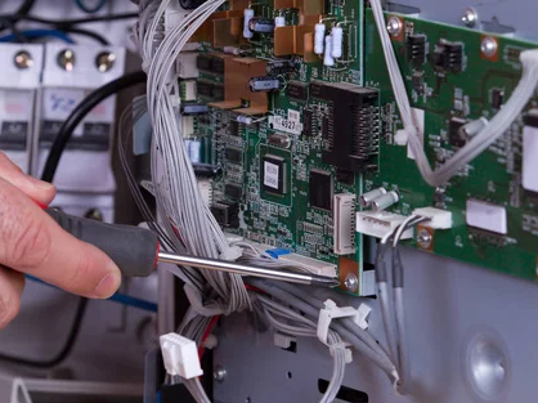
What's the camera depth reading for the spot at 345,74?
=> 0.818 m
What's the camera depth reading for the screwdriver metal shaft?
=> 0.811 m
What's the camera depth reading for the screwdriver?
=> 0.781 m
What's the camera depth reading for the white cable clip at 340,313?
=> 0.821 m
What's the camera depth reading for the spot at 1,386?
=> 1.026 m
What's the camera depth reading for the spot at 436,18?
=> 0.777 m
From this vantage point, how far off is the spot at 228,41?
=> 0.884 m
